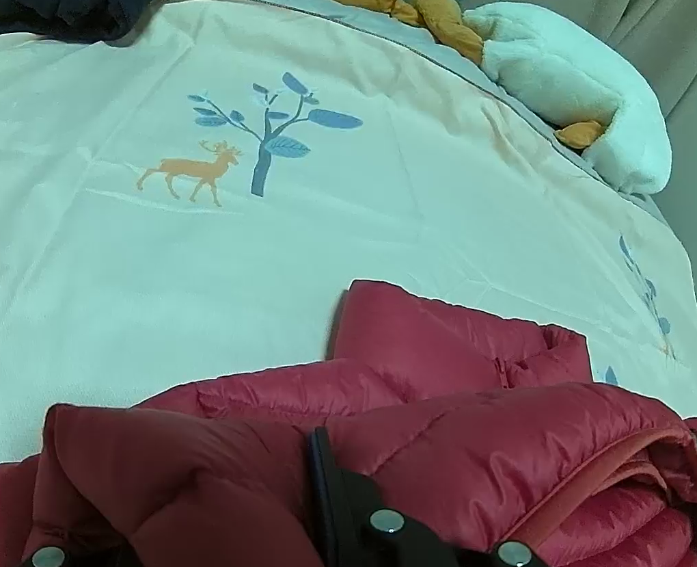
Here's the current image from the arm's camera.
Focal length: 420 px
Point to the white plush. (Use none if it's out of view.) (580, 91)
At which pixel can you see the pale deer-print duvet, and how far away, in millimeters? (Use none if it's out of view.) (81, 234), 194 millimetres
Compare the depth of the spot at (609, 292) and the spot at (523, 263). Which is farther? spot at (609, 292)
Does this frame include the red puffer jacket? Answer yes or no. Yes
